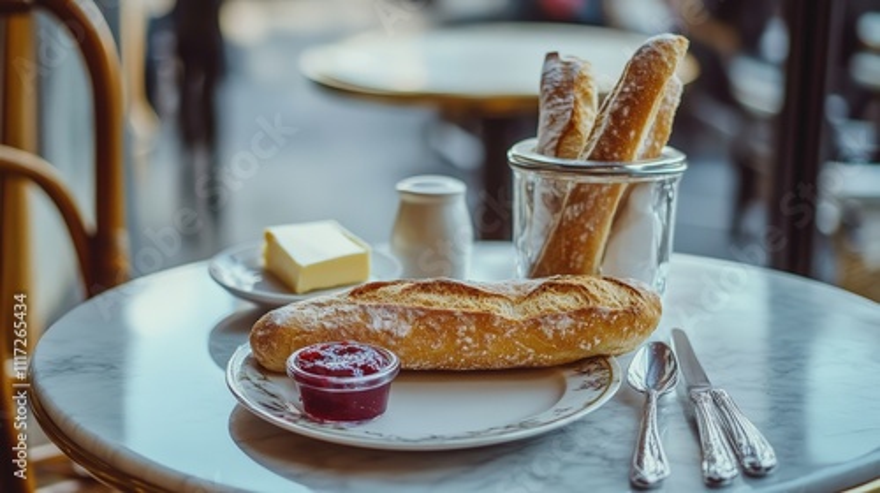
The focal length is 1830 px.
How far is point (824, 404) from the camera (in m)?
1.09
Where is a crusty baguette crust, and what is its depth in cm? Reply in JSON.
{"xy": [469, 323], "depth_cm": 109.0}
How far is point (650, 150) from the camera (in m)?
1.23
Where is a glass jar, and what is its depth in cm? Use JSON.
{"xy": [594, 215], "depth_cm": 119.3}
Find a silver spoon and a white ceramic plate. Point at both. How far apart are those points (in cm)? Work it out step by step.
Silver spoon: pixel (652, 384), depth ≈ 109.9 cm
White ceramic plate: pixel (439, 405), depth ≈ 106.2 cm
Gap in the image plane ≈ 12.8 cm
Depth gap = 109.9 - 106.2 = 3.7 cm
Distance = √(gap in the image plane² + depth gap²) = √(12.8² + 3.7²) = 13.3 cm
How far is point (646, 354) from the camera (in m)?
1.14
